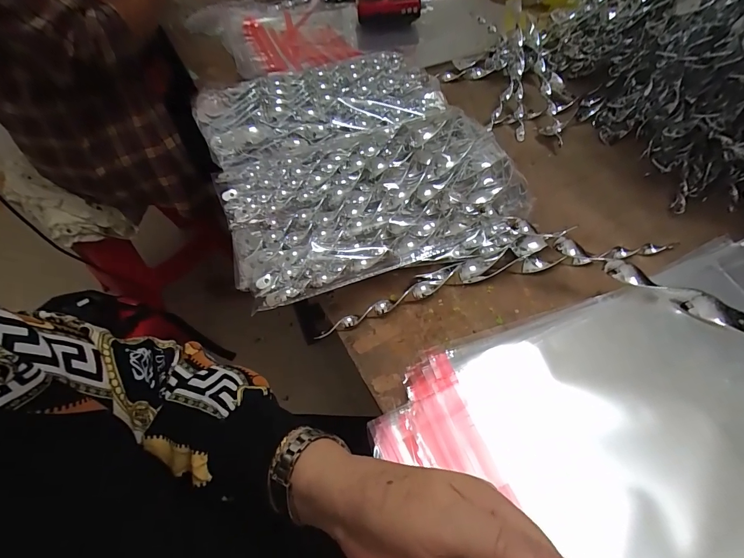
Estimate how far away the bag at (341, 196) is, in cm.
43.9
